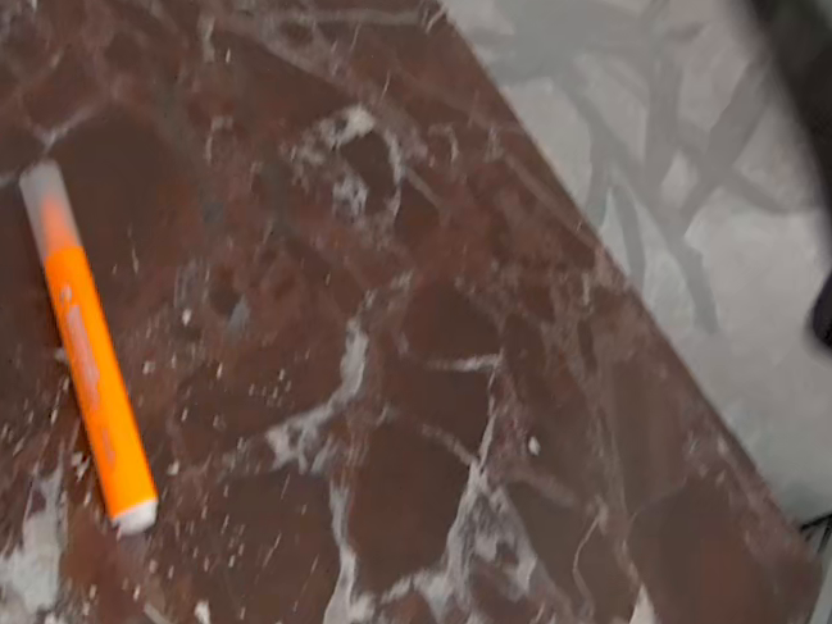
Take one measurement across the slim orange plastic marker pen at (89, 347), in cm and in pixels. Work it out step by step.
Physical size ≈ 13.6 cm
Opposite edges: (39, 164), (140, 531)
Size in pixels = √((140 − 39)² + (531 − 164)²) = 381 px
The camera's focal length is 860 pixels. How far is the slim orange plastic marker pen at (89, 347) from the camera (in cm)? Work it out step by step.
Distance = focal length × physical size ÷ size in pixels = 860 × 13.6 ÷ 381 = 30.7 cm
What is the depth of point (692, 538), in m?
0.496
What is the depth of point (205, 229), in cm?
38.7
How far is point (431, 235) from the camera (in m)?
0.493
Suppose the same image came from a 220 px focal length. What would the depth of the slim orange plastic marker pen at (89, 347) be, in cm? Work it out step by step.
Distance = focal length × physical size ÷ size in pixels = 220 × 13.6 ÷ 381 = 7.9 cm
